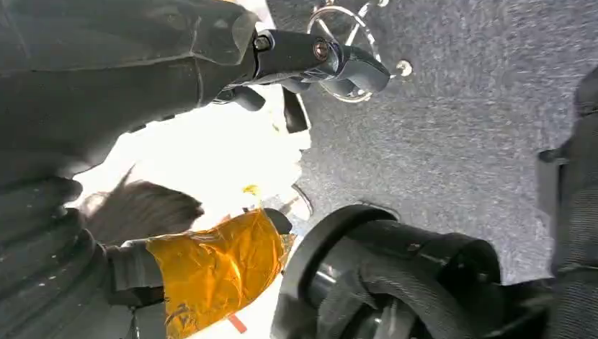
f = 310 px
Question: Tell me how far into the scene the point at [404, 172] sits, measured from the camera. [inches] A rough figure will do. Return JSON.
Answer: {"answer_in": 31}

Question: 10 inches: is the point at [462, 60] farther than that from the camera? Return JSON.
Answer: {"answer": true}

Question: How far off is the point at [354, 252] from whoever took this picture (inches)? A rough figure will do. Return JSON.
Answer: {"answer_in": 6}

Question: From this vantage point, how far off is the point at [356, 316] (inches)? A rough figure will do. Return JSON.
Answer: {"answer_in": 5}

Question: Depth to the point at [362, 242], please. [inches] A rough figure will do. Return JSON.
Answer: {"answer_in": 6}

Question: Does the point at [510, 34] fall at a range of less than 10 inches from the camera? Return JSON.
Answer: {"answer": false}

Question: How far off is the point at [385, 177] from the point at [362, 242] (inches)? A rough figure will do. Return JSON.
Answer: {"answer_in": 28}

